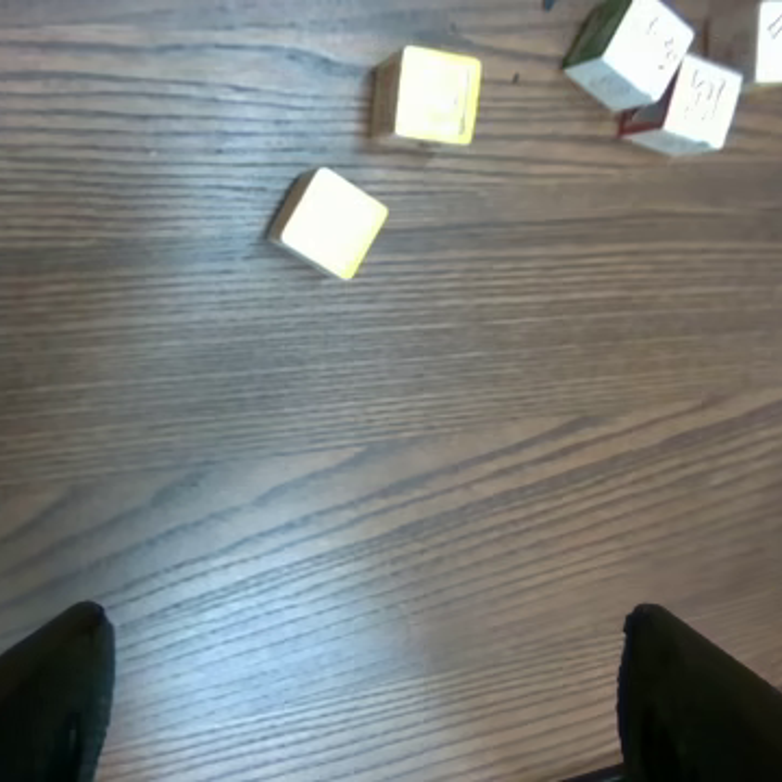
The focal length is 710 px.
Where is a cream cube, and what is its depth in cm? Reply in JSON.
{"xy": [680, 127], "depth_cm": 27.6}
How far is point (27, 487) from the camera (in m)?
0.268
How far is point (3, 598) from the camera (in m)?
0.275
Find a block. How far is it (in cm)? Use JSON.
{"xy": [326, 224], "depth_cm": 24.6}
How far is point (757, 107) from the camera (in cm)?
31.7
